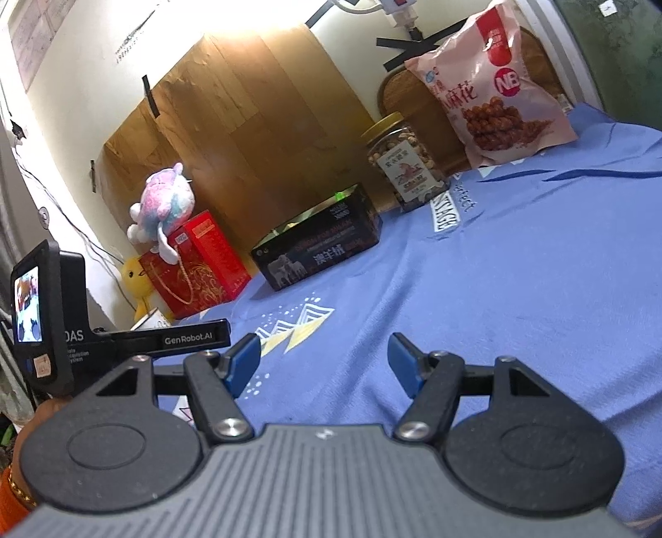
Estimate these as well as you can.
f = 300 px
The spot at (464, 124) is at a depth of 43.7cm.
The spot at (151, 103) is at a depth of 61.2cm.
The spot at (192, 484) is at a depth of 3.8cm.
The spot at (483, 251) is at a depth of 27.2cm.
The spot at (132, 477) is at a depth of 3.6cm.
